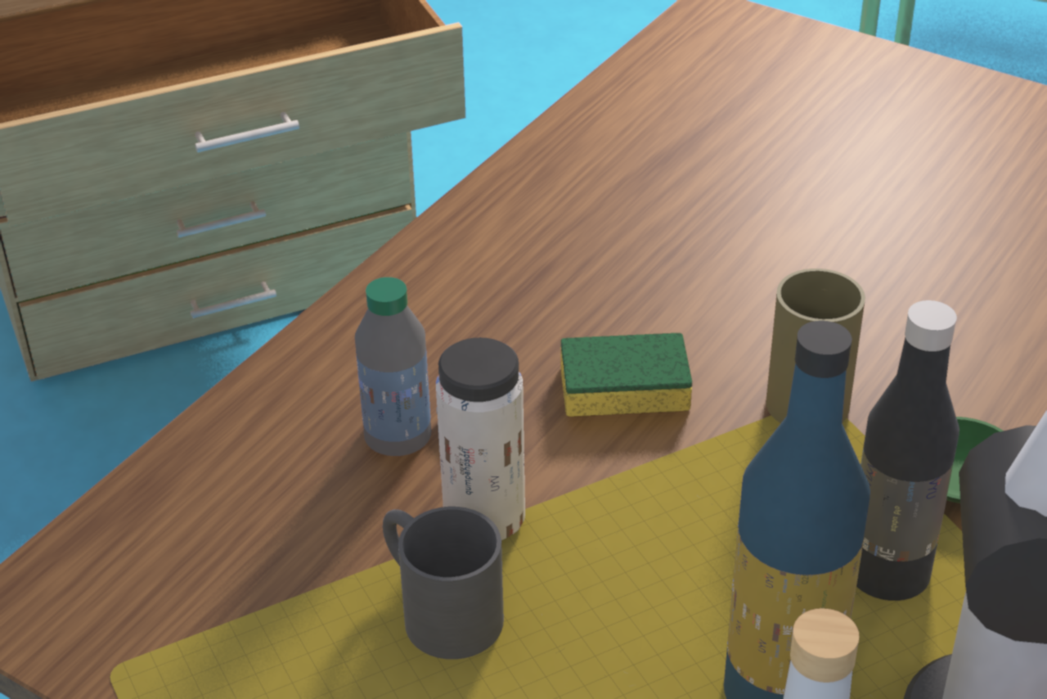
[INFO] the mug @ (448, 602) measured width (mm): 66
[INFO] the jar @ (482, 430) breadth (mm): 58
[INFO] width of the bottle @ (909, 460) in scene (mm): 59
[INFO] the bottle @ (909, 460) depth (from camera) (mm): 1129
